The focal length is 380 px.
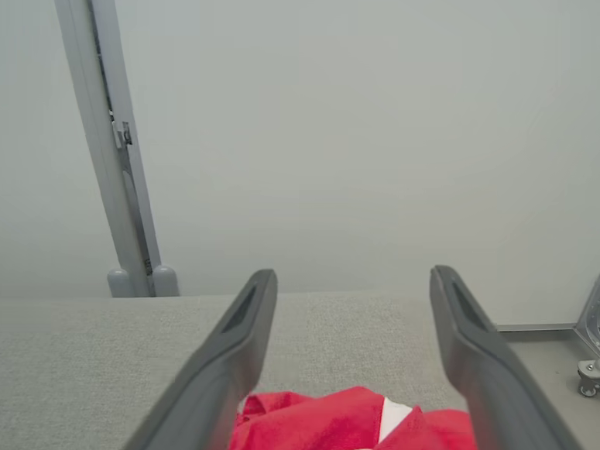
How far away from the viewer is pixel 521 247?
0.71 m

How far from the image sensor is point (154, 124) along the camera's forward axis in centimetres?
61.4

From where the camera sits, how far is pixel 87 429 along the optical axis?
0.30 m

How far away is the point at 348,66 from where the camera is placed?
569mm

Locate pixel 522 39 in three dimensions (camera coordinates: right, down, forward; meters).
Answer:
(0.347, -0.290, 0.544)

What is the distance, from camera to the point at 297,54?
0.56 m

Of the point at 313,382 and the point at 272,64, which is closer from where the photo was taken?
the point at 313,382

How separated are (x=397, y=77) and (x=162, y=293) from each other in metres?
0.57

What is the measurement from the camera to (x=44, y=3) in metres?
0.53

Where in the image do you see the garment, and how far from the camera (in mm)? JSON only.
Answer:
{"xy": [333, 431], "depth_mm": 244}

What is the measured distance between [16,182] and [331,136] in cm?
50.1

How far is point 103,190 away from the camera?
65.3cm

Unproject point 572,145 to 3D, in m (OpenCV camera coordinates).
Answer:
(0.485, -0.142, 0.615)

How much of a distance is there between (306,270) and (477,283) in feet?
1.16

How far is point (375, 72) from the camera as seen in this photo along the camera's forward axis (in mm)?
572

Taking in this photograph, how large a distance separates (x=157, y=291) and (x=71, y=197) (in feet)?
0.71

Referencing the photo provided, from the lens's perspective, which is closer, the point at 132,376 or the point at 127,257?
the point at 132,376

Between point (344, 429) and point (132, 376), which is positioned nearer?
point (344, 429)
